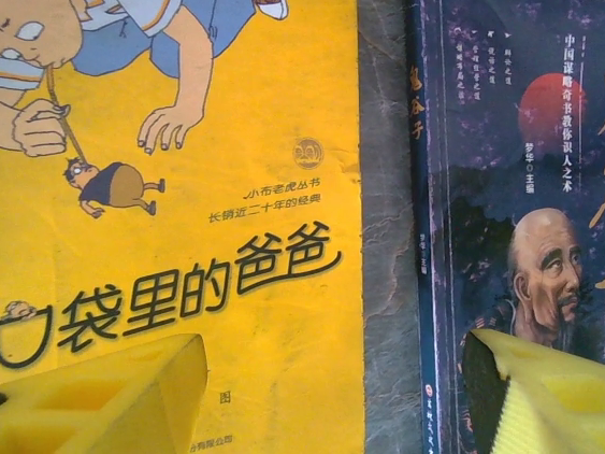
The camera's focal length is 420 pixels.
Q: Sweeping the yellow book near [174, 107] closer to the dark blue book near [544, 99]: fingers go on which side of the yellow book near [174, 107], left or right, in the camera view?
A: Left
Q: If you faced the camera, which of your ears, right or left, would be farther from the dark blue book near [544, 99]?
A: Right
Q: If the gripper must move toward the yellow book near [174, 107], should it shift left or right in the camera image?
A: Left
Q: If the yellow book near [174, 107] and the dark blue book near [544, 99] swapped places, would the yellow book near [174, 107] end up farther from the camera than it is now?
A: Yes
